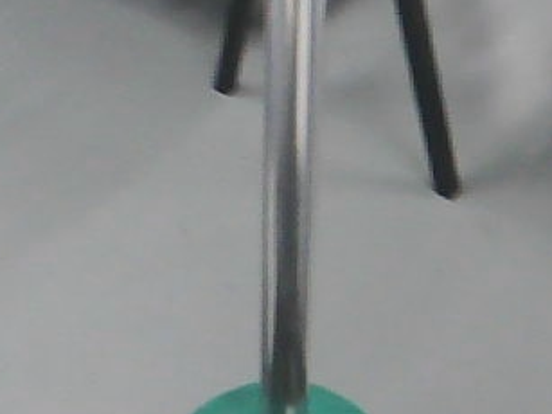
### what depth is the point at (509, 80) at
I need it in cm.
roughly 188 cm

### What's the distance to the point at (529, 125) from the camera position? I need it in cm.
roughly 178 cm

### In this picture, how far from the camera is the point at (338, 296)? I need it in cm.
roughly 150 cm

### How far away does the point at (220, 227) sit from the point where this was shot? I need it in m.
roughly 1.62 m

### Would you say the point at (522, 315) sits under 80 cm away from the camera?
no

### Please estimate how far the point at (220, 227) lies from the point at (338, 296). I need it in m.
roughly 0.27 m

